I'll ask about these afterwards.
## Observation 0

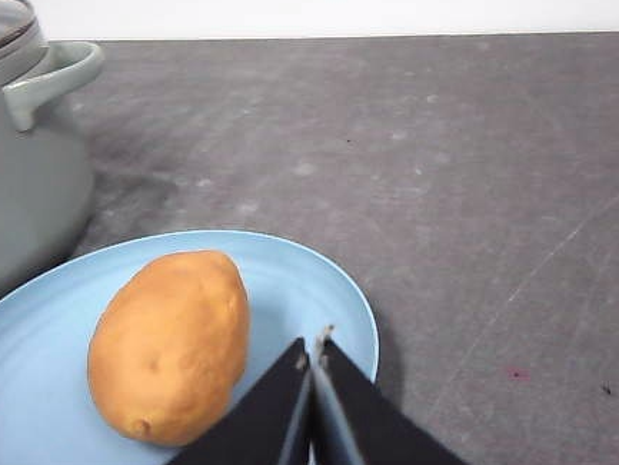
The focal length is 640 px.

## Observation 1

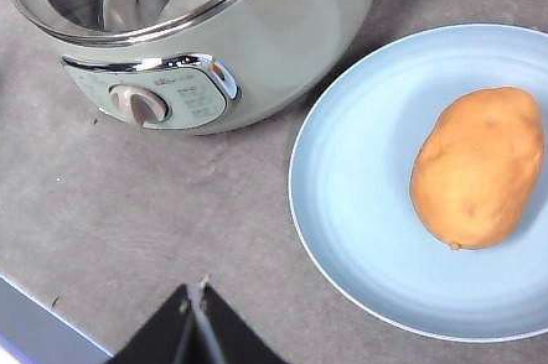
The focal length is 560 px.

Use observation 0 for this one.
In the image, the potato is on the left.
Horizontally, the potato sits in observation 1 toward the right.
